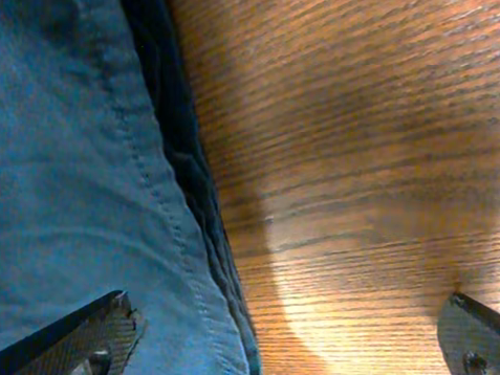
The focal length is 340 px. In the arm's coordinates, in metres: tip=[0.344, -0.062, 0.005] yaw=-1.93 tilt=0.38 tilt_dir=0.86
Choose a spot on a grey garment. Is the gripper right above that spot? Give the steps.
Grey garment: pixel (77, 227)
Going straight down, the gripper lands at: (308, 273)
Gap right in the image ≈ -0.104 m
Gap up in the image ≈ 0.001 m
Image right, in the arm's axes = (cos(yaw), sin(yaw)) = (cos(-1.93), sin(-1.93)) = (-0.352, -0.936)
Image up, in the arm's axes = (-sin(yaw), cos(yaw)) = (0.936, -0.352)
Move = gap right × image right + gap up × image up = -0.104 × (-0.352, -0.936) + 0.001 × (0.936, -0.352) = (0.038, 0.097) m
New position = tip + move = (0.344, -0.062) + (0.038, 0.097) = (0.382, 0.035) m
Distance to move = √(0.038² + 0.097²) = 0.104 m
Lined up (within 0.02 m)? 0.104 ≥ 0.02, so no
